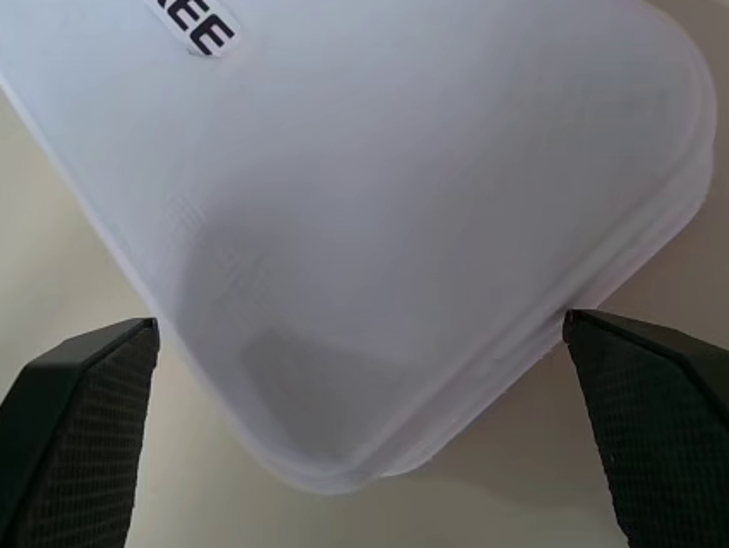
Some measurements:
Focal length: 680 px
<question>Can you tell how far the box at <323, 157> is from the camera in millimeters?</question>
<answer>104</answer>
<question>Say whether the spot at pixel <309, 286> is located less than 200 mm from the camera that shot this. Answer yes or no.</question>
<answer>yes</answer>
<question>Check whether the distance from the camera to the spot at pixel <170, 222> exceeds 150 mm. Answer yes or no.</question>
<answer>no</answer>
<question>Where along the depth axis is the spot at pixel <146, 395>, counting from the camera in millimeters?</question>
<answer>94</answer>
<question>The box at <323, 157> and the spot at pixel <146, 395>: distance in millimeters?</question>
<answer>44</answer>
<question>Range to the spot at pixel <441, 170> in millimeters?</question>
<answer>97</answer>
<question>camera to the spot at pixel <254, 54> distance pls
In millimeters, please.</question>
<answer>114</answer>
